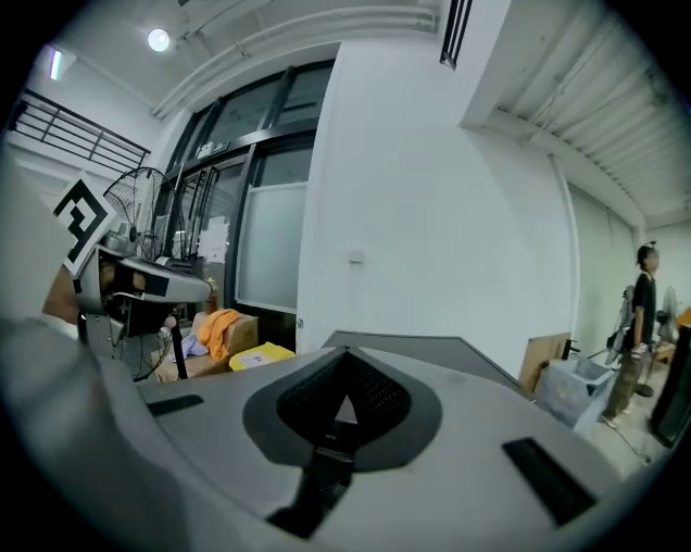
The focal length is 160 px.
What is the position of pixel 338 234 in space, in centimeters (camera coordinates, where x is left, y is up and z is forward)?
(4.4, 26.0, 99.9)

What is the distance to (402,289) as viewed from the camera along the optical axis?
0.931 meters

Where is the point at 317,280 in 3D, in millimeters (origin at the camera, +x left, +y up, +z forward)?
(173, -31, 1018)

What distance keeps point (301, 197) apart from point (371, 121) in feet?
2.853

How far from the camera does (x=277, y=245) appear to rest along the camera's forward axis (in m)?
1.410

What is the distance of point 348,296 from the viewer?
0.985m

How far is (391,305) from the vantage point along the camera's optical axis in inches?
37.05

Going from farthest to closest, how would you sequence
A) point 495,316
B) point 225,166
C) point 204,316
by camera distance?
1. point 225,166
2. point 204,316
3. point 495,316

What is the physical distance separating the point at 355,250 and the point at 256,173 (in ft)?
5.053

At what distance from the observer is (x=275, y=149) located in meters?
1.490

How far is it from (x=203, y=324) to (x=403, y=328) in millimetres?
1362

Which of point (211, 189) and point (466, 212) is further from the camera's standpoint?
point (211, 189)

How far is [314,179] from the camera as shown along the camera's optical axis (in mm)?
1006

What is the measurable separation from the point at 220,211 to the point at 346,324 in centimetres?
183.8

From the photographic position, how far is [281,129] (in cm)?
131.3

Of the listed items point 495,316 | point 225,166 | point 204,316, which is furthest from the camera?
point 225,166

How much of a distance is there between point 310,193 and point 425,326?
1.113m

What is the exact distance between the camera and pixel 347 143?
99.4 cm

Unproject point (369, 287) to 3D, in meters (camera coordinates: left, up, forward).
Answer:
(-0.145, -0.068, 0.964)

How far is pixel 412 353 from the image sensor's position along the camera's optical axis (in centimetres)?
50.9

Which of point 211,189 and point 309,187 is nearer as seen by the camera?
point 309,187

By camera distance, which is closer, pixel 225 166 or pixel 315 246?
pixel 315 246

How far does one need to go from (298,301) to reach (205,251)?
1466mm
